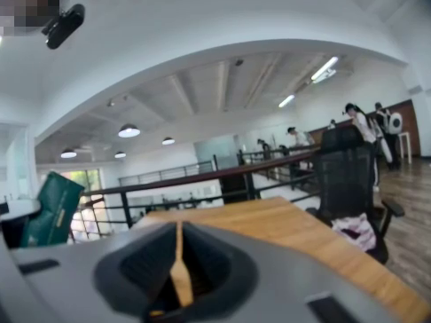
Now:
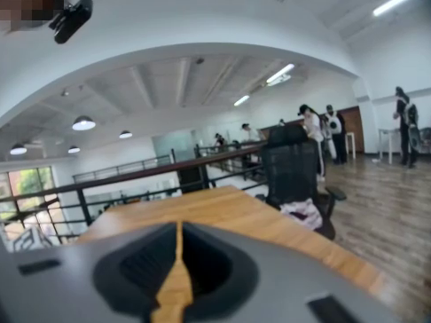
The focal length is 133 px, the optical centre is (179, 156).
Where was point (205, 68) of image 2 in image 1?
[244, 70]
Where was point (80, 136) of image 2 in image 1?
[126, 142]
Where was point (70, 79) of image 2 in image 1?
[114, 90]
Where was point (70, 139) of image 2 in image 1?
[117, 145]
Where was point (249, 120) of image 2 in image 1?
[296, 122]
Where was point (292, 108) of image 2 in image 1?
[339, 107]
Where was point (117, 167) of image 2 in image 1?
[160, 172]
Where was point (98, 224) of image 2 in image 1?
[138, 227]
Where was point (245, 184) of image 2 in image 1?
[294, 195]
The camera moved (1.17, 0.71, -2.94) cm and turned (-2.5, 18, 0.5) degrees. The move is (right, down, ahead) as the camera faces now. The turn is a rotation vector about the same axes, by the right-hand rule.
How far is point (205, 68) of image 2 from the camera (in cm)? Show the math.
Match in image 1: (244, 70)
Lens distortion: too large to triangulate
Depth ≈ 384.9 cm
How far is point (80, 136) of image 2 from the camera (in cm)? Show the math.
Match in image 1: (126, 142)
Lens distortion: too large to triangulate
Depth ≈ 641.9 cm
